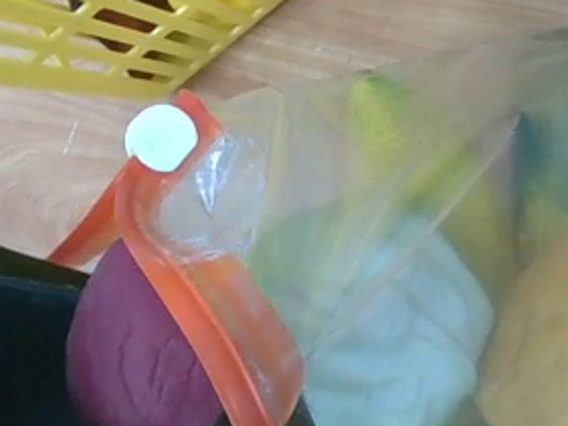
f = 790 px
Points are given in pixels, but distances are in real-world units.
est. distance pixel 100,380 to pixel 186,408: 21 mm
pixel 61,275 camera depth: 185 mm
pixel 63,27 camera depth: 315 mm
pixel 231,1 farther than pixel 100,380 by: 212 mm
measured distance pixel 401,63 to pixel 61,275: 237 mm
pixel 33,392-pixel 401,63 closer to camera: pixel 33,392
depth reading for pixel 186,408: 149 mm
